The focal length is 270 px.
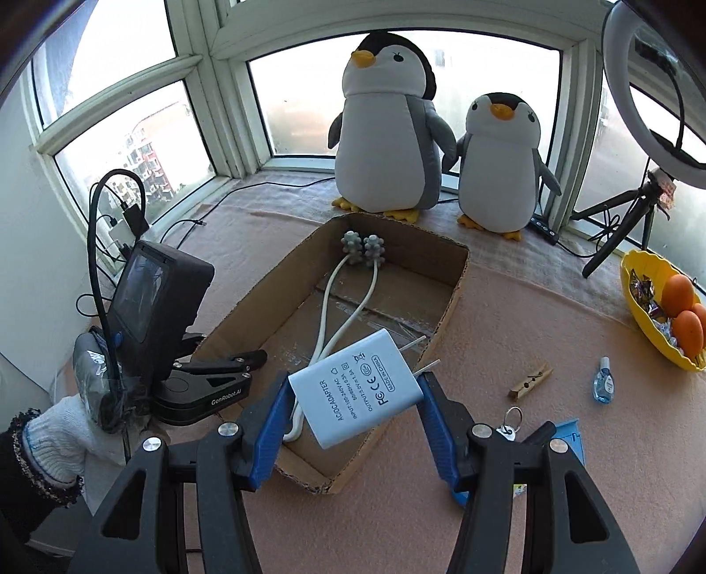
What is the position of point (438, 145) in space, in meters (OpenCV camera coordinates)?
(0.121, -0.233, 0.331)

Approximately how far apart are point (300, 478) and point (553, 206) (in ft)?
1.629

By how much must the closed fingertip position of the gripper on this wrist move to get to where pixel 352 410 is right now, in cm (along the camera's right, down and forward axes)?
(-0.2, 0.3, -2.9)

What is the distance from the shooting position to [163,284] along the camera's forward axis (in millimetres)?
126

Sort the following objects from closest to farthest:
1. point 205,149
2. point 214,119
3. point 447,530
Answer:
point 447,530 → point 214,119 → point 205,149

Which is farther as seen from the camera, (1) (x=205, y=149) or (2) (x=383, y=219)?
(1) (x=205, y=149)

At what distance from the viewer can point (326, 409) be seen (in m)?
0.101

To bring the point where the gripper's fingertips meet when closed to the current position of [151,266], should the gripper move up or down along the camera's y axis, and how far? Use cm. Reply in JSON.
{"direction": "up", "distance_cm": 6.3}

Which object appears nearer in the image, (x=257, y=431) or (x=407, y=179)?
(x=257, y=431)

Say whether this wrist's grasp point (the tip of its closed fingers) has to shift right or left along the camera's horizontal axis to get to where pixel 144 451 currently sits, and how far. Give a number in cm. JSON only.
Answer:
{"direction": "left", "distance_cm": 6.7}

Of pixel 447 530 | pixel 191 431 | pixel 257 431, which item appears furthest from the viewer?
pixel 191 431

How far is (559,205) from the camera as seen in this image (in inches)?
12.59

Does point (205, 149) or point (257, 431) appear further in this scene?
point (205, 149)

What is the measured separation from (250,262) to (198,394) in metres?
0.273

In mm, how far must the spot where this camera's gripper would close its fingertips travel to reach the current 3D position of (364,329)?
154

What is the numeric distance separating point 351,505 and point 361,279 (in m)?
0.242

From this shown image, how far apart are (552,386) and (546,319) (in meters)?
0.085

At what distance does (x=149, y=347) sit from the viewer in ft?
0.391

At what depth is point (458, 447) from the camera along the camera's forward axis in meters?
0.071

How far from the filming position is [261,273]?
0.364 meters

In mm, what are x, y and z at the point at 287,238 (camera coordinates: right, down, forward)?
(-104, -107, 407)

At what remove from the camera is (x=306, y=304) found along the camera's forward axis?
1.037ft

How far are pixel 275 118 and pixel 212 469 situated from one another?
697 mm

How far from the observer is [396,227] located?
29.8cm

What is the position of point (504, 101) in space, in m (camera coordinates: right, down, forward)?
(0.186, -0.255, 0.228)

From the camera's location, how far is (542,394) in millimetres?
214

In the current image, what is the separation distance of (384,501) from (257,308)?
0.715ft
